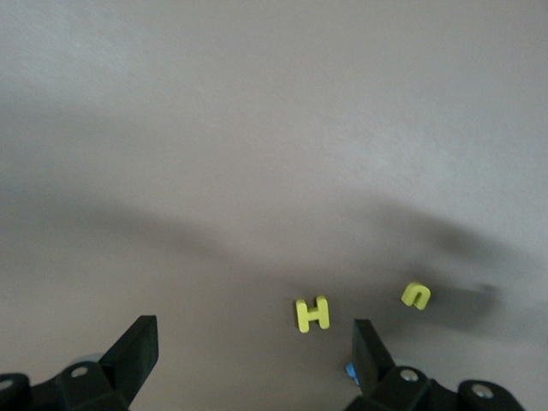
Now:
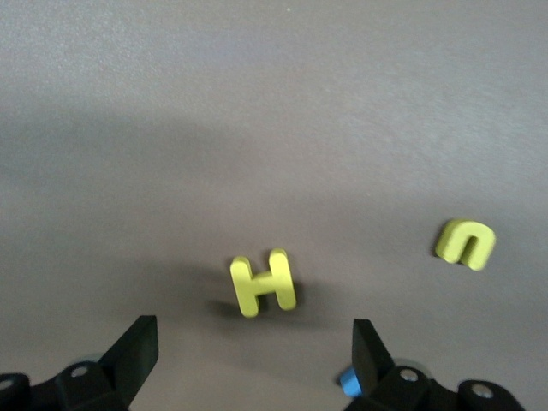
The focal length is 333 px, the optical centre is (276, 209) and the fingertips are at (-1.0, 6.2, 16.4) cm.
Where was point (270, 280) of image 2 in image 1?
[316, 312]
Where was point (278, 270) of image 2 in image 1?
[321, 306]
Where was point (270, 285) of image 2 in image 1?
[316, 315]
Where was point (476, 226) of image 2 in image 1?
[421, 287]
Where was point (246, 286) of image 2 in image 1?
[304, 316]
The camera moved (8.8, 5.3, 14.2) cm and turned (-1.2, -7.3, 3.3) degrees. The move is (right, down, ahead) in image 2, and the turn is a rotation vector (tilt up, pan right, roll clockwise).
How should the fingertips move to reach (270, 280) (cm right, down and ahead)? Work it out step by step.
In image 1: (316, 312)
Lens distortion: small
With the camera's turn undone = (316, 312) rotated by (1.2, 7.3, -3.3) degrees = (365, 303)
Shift in x = 365 − 270 = 95 px
Pixels from centre = 365 − 276 = 89 px
Depth = (focal length × move right − pixels from centre × move ahead) / shift = (333 × 8.8 − 89 × 14.2) / 95 = (2930.4 − 1263.8) / 95 = 1666.6 / 95 = 17.5 cm
Right of the camera = (x − centre x) × depth / focal length = (270 − 276) × 17.5 / 333 = -0.3 cm
Down from the camera = (y − centre y) × depth / focal length = (280 − 209) × 17.5 / 333 = 3.7 cm
Offset = (right, down, depth) − fingertips = (-0.3, 3.7, 17.5) − (-1.0, 6.2, 16.4) = (0.7, -2.5, 1.1) cm
Is that point where the fingertips would close? no
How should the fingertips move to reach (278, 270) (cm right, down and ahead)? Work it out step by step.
In image 1: (321, 306)
Lens distortion: small
With the camera's turn undone = (321, 306) rotated by (1.2, 7.3, -3.3) degrees = (370, 297)
Shift in x = 370 − 278 = 92 px
Pixels from centre = 370 − 276 = 94 px
Depth = (focal length × move right − pixels from centre × move ahead) / shift = (333 × 8.8 − 94 × 14.2) / 92 = (2930.4 − 1334.8) / 92 = 1595.6 / 92 = 17.3 cm
Right of the camera = (x − centre x) × depth / focal length = (278 − 276) × 17.3 / 333 = 0.1 cm
Down from the camera = (y − centre y) × depth / focal length = (270 − 209) × 17.3 / 333 = 3.2 cm
Offset = (right, down, depth) − fingertips = (0.1, 3.2, 17.3) − (-1.0, 6.2, 16.4) = (1.1, -3.0, 0.9) cm
Is that point where the fingertips would close? no
